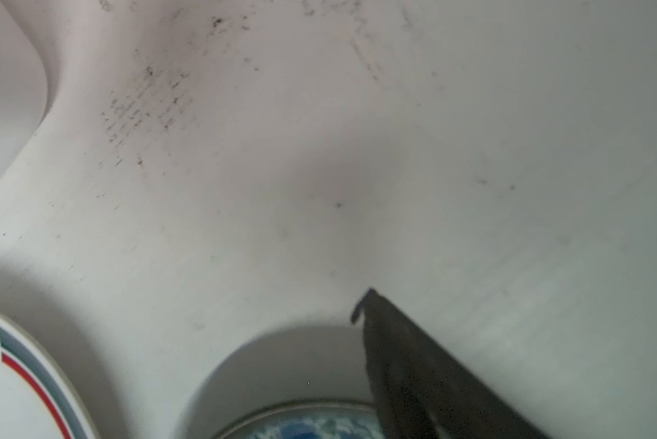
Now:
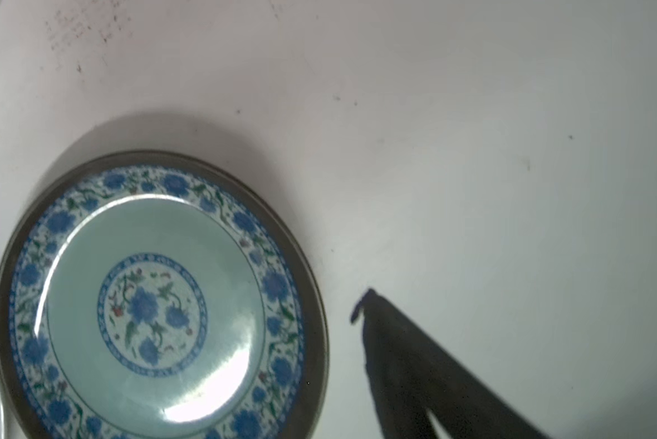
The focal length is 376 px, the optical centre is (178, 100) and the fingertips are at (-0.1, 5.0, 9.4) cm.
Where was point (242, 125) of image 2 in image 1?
[344, 220]
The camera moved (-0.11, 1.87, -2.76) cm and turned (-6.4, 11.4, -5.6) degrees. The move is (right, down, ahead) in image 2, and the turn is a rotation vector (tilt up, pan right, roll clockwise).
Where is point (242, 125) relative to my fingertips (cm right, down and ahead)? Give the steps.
Match in image 1: (344, 220)
Lens distortion: small
Without the rotation = (344, 220) rotated by (6.4, -11.4, 5.6) degrees = (248, 180)
Shift in y = 180 − 125 = 55 px
Pixels from centre = 180 − 100 = 80 px
Depth = (focal length × move down − pixels from centre × move ahead) / shift = (376 × 1.87 − 80 × (-2.76)) / 55 = (703.12 − (-220.8)) / 55 = 923.92 / 55 = 16.8 cm
Right of the camera = (x − centre x) × depth / focal length = (242 − 178) × 16.8 / 376 = 2.9 cm
Down from the camera = (y − centre y) × depth / focal length = (125 − 100) × 16.8 / 376 = 1.1 cm
From the fingertips = (right, down, depth) − fingertips = (2.9, 1.1, 16.8) − (-0.1, 5.0, 9.4) = (3.0, -3.9, 7.4) cm
Would the fingertips close on that exact spot? no
